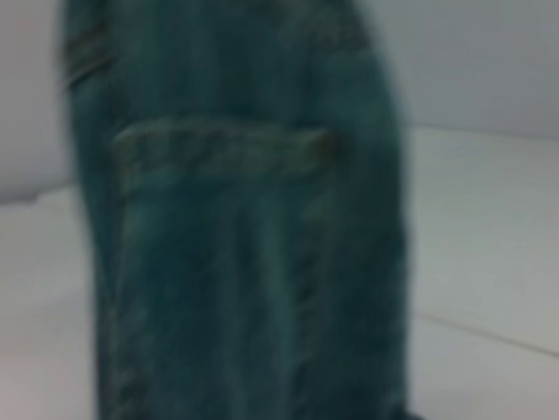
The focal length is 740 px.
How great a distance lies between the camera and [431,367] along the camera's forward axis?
0.410 metres

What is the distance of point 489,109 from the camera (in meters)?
0.998

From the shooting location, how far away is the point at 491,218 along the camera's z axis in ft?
2.252

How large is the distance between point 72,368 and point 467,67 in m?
0.736

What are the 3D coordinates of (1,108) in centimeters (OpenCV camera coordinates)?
(-27.4, -10.1, 73.9)

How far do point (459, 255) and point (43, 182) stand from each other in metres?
0.446

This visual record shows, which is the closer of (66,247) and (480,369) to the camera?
(480,369)

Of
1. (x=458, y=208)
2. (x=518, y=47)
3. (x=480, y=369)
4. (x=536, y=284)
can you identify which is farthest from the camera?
(x=518, y=47)

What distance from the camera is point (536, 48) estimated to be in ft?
3.059

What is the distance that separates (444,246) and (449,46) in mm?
472

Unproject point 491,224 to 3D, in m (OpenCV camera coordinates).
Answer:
(0.189, 0.013, 0.669)

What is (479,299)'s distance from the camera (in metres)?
0.501

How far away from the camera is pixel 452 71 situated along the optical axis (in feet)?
3.330

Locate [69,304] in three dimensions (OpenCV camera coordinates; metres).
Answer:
(-0.147, 0.066, 0.528)

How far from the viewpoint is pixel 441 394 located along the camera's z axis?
1.250ft

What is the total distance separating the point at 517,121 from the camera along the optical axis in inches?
38.51

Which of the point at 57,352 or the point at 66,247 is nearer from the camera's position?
the point at 57,352

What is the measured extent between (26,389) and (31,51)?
0.443 meters

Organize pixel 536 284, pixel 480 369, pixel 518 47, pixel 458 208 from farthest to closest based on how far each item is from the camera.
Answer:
pixel 518 47, pixel 458 208, pixel 536 284, pixel 480 369

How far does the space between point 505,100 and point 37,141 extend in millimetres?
586

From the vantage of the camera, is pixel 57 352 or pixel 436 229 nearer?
pixel 57 352

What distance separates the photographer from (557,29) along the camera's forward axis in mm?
908

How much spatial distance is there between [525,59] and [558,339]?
59.1 cm
